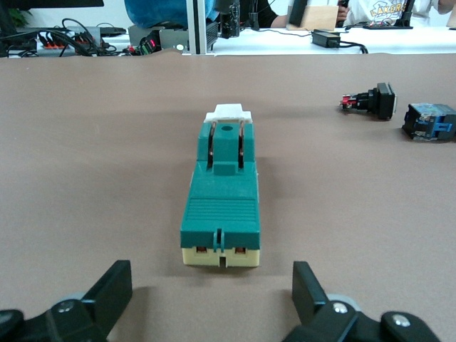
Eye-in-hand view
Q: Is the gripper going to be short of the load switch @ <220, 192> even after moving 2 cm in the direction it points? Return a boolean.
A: false
